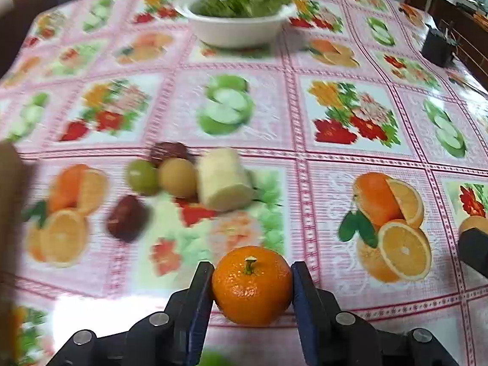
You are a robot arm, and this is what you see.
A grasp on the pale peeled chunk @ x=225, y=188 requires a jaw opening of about 3.1 cm.
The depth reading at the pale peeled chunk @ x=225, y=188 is 15.3 cm.
